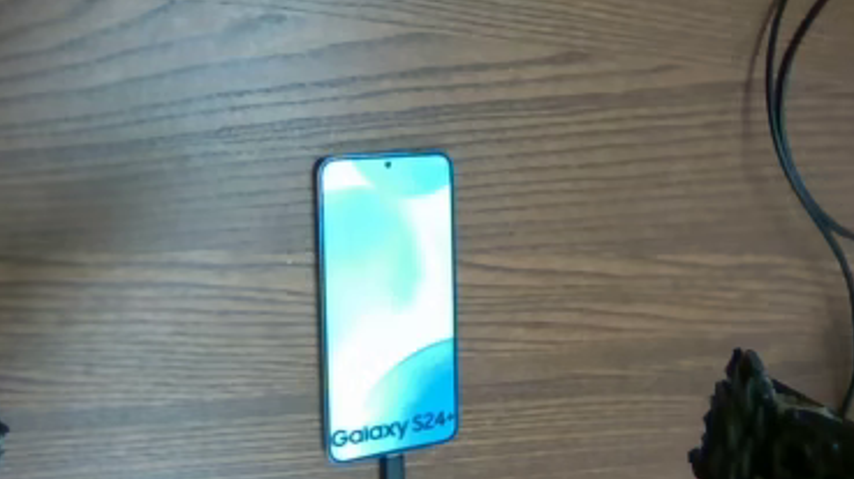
Prompt: Along its longest axis, how long is the phone? No need to be exact. Write numbers in words.
Response: One hundred fifty-eight millimetres.

Prompt: What is the depth value of the phone? No need to be exact. Write numbers in words.
Response: Three hundred ninety millimetres.

